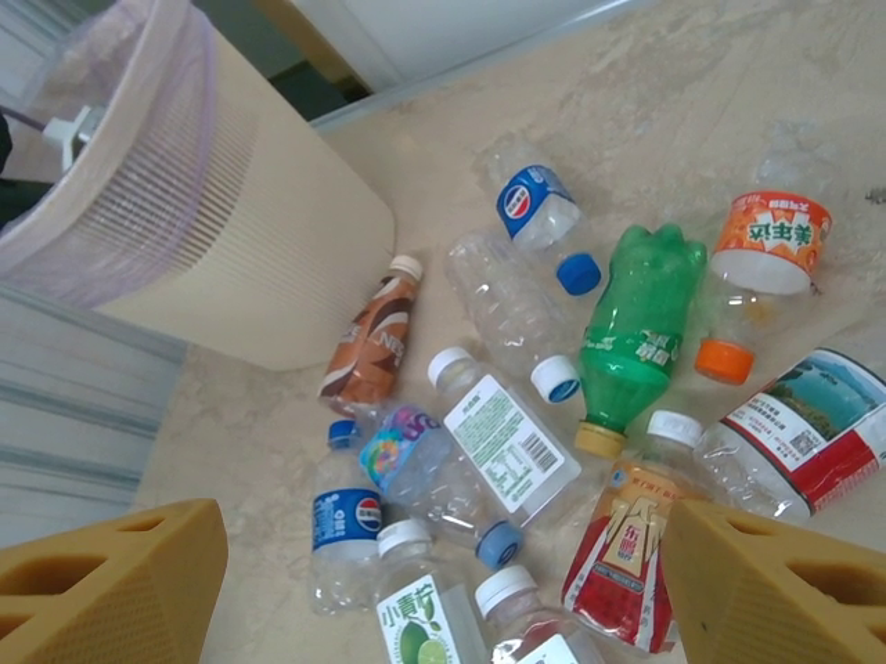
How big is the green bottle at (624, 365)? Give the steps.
Physical size: about 16.1 cm
Opposite edges: (596, 454), (669, 225)
Size in the image = sqrt((669 - 596)^2 + (454 - 225)^2) = 240 px
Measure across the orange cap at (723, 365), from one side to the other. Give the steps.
Physical size: about 2.3 cm
Opposite edges: (719, 381), (729, 343)
Size in the image = sqrt((729 - 719)^2 + (381 - 343)^2) = 39 px
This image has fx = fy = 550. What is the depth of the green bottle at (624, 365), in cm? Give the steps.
Depth = focal length * physical size / size in the image = 550 * 16.1 / 240 = 36.9 cm
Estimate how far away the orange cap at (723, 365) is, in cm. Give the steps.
Depth = focal length * physical size / size in the image = 550 * 2.3 / 39 = 32.4 cm
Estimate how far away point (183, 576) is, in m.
0.081
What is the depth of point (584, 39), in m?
0.561
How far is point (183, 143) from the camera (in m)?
0.378
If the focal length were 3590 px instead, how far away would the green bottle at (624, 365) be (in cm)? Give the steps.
Depth = focal length * physical size / size in the image = 3590 * 16.1 / 240 = 240.8 cm
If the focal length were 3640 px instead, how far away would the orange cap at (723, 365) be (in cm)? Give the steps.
Depth = focal length * physical size / size in the image = 3640 * 2.3 / 39 = 214.7 cm
